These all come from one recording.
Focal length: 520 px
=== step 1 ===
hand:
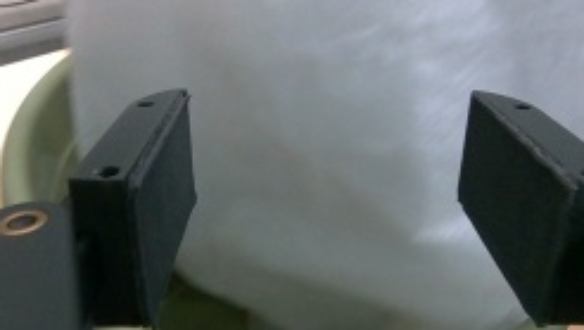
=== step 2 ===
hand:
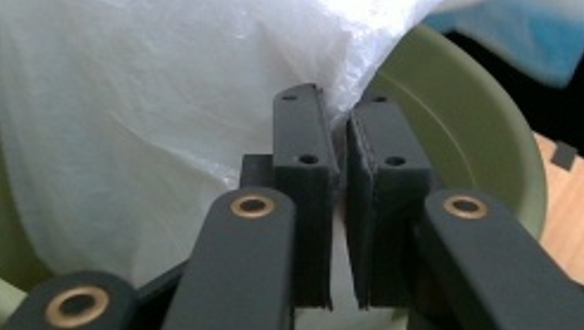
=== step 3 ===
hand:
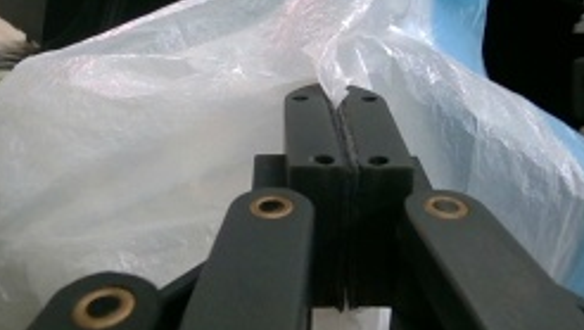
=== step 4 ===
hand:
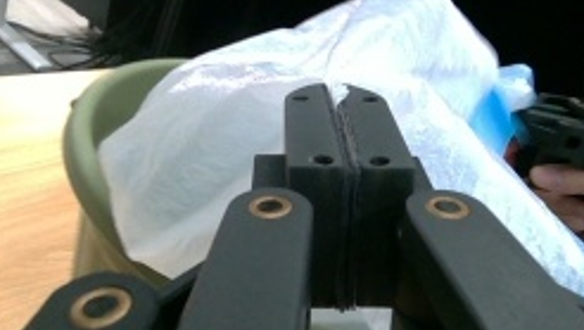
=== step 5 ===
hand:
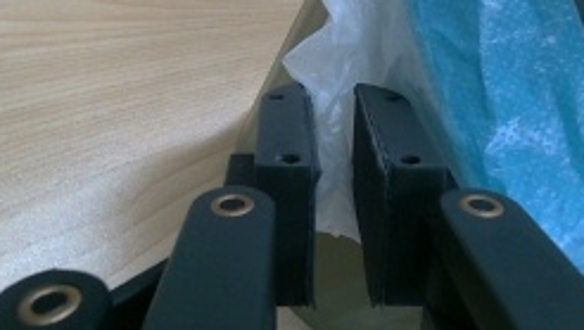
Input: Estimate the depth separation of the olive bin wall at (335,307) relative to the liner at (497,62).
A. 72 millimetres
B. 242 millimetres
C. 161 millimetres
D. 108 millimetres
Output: D.
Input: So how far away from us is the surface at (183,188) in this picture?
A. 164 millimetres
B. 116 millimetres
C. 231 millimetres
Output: C.
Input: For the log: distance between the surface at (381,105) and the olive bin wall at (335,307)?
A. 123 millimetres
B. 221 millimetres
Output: A.
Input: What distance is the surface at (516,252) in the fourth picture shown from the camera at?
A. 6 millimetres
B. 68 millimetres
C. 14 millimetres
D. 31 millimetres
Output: B.
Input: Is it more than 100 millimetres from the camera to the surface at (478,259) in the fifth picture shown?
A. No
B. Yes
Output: A.
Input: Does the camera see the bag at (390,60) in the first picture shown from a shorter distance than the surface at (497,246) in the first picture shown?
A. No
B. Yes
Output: A.
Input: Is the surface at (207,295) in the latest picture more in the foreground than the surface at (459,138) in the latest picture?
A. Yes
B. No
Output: A.
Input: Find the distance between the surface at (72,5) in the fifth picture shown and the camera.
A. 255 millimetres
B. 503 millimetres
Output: A.
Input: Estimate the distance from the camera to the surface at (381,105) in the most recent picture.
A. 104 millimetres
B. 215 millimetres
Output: A.
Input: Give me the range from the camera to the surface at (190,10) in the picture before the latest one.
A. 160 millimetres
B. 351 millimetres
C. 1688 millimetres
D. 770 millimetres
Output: C.
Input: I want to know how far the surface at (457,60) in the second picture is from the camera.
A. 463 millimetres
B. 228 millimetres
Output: B.
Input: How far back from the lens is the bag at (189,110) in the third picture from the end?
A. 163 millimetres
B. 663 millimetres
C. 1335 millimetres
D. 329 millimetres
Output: A.
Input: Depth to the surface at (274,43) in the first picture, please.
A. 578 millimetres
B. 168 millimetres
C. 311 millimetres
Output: B.
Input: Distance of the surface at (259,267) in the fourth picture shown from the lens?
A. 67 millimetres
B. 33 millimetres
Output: A.
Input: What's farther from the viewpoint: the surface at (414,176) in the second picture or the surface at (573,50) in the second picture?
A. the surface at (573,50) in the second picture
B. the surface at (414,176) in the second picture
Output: A.
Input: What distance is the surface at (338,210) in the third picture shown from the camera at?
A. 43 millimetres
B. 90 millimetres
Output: B.
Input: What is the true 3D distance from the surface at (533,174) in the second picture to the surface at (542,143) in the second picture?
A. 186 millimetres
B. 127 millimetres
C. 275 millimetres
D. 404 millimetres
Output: D.
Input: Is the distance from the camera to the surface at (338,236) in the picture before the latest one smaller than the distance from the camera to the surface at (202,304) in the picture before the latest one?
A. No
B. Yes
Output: A.
